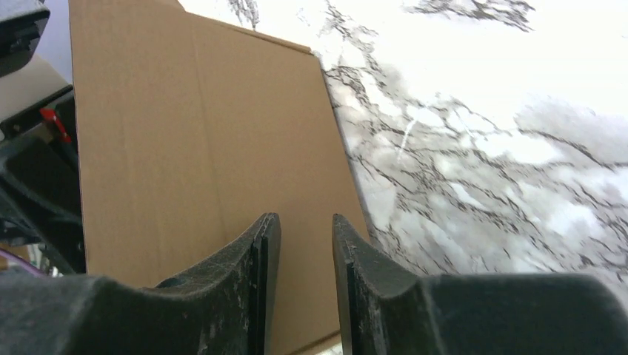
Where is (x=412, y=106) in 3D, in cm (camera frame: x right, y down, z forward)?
(5.5, -4.2, 18.5)

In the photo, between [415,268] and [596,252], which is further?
[415,268]

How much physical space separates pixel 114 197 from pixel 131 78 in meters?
0.054

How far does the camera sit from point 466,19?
0.165 metres

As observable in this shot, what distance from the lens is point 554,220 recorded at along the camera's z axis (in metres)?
0.142

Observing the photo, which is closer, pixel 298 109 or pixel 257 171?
pixel 257 171

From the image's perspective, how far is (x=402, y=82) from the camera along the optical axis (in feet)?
0.619

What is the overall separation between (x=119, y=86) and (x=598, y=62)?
20.1cm

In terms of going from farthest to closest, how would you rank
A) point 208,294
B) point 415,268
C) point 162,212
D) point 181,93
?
1. point 415,268
2. point 181,93
3. point 162,212
4. point 208,294

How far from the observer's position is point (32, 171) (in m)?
0.136

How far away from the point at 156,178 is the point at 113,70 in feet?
0.164

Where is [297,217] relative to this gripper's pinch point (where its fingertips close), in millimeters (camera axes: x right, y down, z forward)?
(-5, 1, 23)

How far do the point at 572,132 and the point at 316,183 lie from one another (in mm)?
124

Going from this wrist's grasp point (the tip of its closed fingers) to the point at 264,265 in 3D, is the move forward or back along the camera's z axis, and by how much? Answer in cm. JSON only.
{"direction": "back", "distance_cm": 4.0}

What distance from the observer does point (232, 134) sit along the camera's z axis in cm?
16.4

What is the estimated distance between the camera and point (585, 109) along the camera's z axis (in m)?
0.135

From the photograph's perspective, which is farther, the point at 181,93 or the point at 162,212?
the point at 181,93

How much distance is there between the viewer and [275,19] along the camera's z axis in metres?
0.259

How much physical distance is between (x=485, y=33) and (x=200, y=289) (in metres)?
0.173

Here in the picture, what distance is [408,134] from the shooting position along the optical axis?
186 mm

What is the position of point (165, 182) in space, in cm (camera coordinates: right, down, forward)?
(-6.3, 0.1, 13.5)

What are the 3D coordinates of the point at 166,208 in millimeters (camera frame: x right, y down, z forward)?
(-62, 12, 133)

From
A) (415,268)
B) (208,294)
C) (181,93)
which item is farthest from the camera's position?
(415,268)

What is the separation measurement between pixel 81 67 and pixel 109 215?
2.41 inches

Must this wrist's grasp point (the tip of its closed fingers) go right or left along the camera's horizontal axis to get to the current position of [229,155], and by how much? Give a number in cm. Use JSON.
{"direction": "left", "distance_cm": 3.8}

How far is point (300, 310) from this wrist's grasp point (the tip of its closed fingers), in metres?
0.047

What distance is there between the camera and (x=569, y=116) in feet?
0.452
